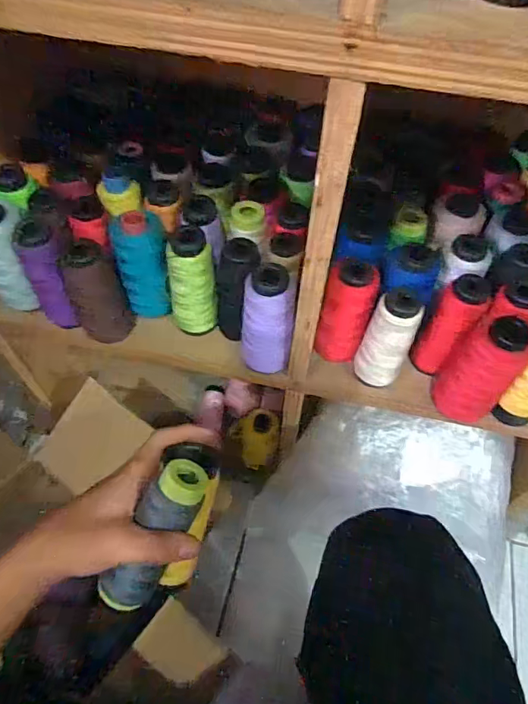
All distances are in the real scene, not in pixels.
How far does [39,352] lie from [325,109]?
0.502 m

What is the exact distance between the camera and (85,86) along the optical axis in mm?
457

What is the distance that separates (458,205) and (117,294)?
0.345 m

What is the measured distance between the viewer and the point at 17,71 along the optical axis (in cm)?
43.5

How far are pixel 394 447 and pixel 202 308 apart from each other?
0.271 meters

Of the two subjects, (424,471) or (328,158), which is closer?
(328,158)

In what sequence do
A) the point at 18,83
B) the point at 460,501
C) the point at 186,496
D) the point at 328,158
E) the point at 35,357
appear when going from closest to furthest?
1. the point at 328,158
2. the point at 186,496
3. the point at 18,83
4. the point at 460,501
5. the point at 35,357

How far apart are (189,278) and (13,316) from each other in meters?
0.267

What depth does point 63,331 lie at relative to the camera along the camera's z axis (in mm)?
637

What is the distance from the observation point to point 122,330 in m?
0.486

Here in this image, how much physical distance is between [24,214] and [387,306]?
13.48 inches

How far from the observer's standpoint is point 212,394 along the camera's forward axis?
2.525 feet

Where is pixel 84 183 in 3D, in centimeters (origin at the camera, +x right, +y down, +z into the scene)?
(-18.3, -17.2, 47.6)

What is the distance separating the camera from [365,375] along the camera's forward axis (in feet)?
1.489

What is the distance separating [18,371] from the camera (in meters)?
0.585

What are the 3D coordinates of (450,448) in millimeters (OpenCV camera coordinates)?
(212, 110, 531)

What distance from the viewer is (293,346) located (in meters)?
0.420

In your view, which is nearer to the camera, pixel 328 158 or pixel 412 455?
pixel 328 158

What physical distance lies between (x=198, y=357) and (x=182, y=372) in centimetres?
4.1

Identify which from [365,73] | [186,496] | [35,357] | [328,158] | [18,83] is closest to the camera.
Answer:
[365,73]

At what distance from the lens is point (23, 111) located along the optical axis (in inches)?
17.71

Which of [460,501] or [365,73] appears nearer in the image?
[365,73]

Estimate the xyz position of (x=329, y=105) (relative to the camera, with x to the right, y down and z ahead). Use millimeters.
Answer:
(34, -127, 241)
